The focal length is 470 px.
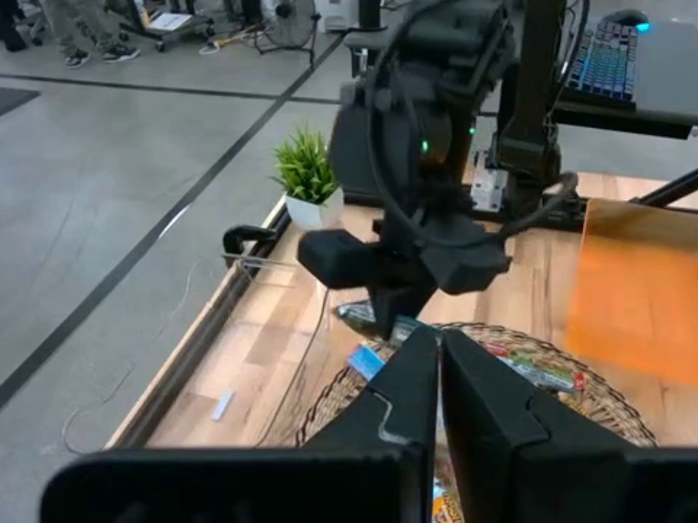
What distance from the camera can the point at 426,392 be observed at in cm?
7.2

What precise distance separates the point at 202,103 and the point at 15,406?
2211 millimetres

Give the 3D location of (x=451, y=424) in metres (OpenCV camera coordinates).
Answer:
(0.020, 0.031, 0.088)

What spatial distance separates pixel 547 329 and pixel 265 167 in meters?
2.225

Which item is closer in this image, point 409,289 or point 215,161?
point 409,289

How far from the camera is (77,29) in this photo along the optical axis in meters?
3.864

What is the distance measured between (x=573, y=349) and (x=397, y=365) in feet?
1.755

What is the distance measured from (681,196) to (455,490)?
51.4cm

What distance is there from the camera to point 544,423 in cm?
6.1

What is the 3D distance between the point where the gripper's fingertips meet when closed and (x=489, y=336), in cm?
49.2

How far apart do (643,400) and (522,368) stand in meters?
0.133

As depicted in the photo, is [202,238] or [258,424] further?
[202,238]

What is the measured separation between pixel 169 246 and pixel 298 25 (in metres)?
2.348

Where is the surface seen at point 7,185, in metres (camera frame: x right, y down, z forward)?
(-1.805, -0.406, 2.683)

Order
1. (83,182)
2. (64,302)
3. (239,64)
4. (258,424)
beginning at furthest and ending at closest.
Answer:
(239,64) > (83,182) > (64,302) > (258,424)

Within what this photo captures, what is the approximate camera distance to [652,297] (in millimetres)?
591

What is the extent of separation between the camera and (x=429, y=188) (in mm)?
336

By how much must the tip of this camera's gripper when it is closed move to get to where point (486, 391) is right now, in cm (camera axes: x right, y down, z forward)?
(0.0, 0.0, -3.6)

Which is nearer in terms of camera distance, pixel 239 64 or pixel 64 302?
pixel 64 302

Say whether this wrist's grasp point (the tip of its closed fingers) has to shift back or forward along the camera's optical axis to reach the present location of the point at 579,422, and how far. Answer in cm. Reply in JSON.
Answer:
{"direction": "back", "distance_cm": 4.7}

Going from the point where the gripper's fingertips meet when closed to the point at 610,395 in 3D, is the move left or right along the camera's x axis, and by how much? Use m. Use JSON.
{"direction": "right", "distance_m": 0.268}

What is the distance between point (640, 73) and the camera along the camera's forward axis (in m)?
0.938

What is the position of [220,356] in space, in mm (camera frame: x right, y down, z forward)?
(-155, 117, 592)

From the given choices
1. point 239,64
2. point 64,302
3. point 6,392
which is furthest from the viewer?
point 239,64

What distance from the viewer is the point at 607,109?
0.855 meters

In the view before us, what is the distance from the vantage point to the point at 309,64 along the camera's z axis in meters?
3.612

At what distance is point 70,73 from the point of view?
12.497ft
